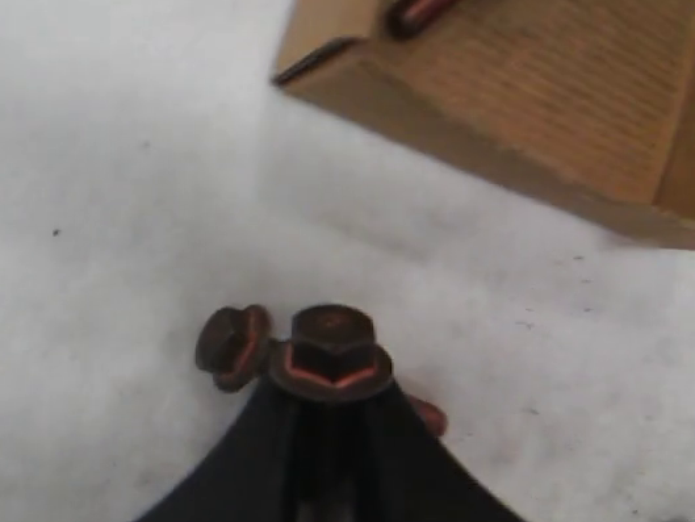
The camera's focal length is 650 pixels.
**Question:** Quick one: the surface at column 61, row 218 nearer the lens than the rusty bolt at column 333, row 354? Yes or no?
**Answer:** no

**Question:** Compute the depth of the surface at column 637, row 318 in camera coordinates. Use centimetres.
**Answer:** 21.8cm

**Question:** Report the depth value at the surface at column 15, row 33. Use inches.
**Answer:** 4.9in

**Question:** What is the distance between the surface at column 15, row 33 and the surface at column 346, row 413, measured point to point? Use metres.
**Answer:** 0.098m

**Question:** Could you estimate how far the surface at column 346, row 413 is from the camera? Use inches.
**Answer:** 3.9in

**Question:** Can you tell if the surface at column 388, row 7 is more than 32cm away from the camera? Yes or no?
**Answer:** no

